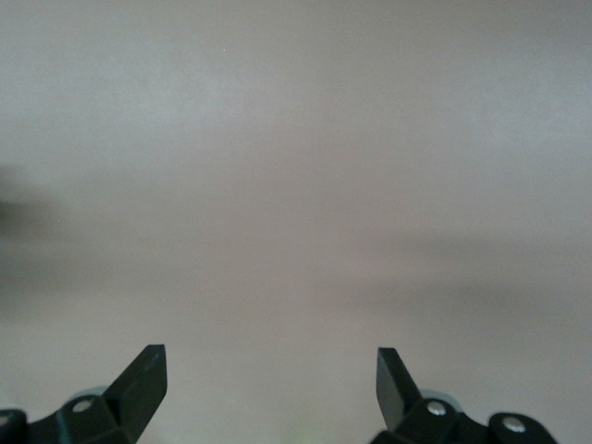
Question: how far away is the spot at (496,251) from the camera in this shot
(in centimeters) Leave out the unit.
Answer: 54.0

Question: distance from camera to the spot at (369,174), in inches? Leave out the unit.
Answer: 20.8

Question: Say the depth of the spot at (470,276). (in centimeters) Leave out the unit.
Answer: 55.1

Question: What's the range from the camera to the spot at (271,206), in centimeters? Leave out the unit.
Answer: 54.6

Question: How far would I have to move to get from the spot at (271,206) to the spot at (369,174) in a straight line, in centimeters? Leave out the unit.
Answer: 15.4

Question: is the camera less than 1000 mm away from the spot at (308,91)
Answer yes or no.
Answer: yes

